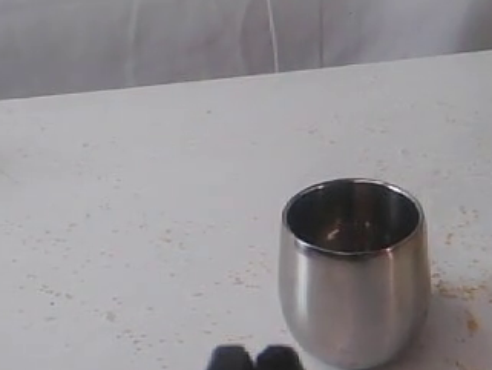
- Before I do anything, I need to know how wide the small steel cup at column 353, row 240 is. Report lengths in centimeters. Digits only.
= 7.1
